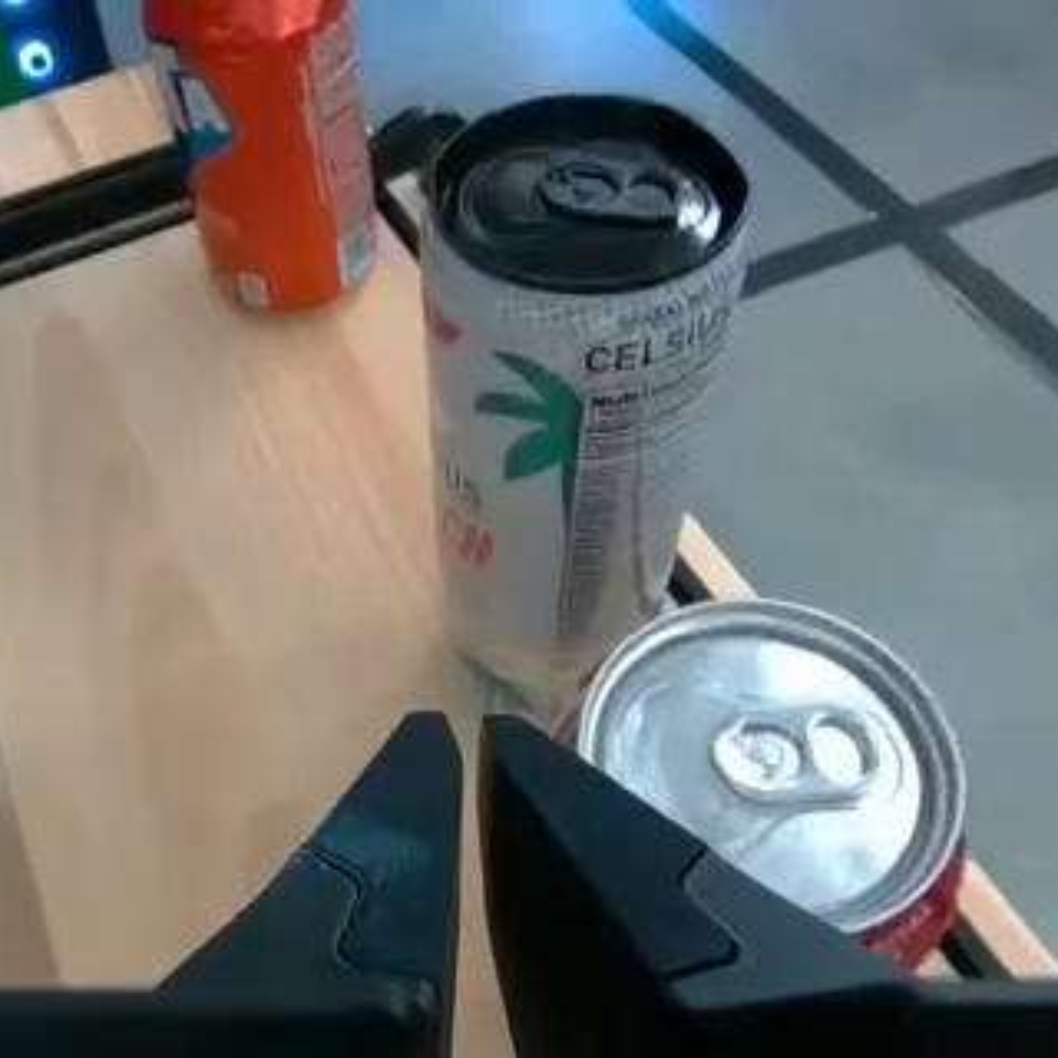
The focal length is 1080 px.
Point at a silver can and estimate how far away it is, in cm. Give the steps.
Pixel: (762, 722)
Opposite edges: (632, 638), (960, 856)
Apparent size = √((960 − 632)² + (856 − 638)²) = 394 px
Real size ≈ 5.4 cm
Distance from the camera = focal length × real size / apparent size = 1080 × 5.4 / 394 = 14.8 cm
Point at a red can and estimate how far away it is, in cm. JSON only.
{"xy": [252, 54], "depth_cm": 31.4}
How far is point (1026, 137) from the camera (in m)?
1.773
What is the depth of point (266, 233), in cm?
36.4
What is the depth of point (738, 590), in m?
0.354
